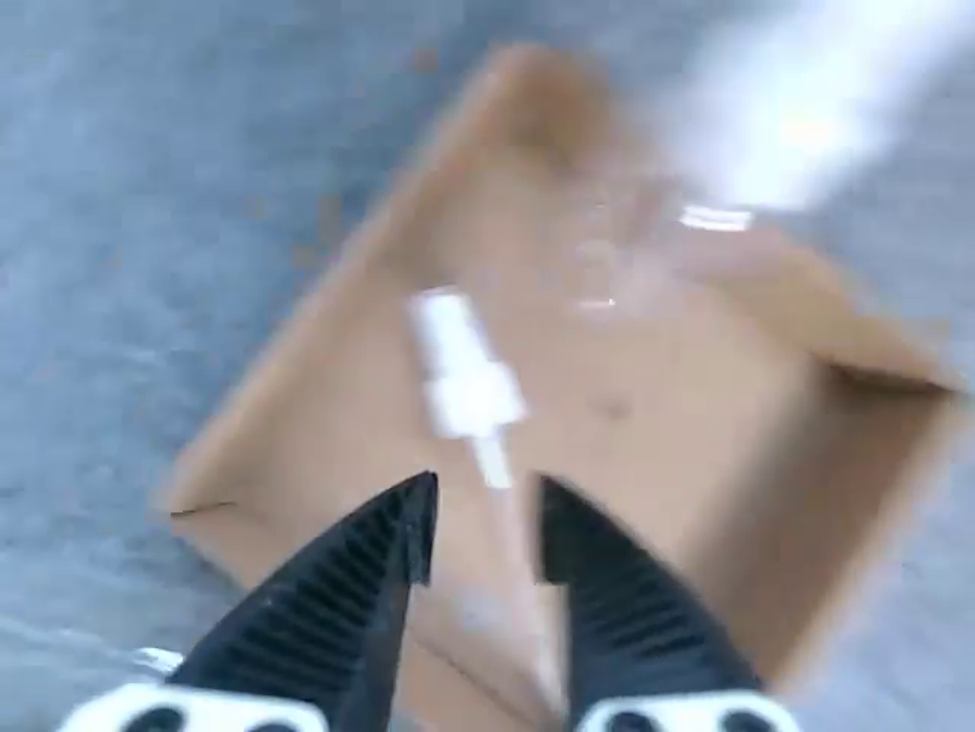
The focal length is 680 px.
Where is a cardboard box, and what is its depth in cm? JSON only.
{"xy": [756, 426], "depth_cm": 21.2}
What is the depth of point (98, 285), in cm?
19.8
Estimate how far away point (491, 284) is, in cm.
20.8
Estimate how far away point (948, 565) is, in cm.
21.7
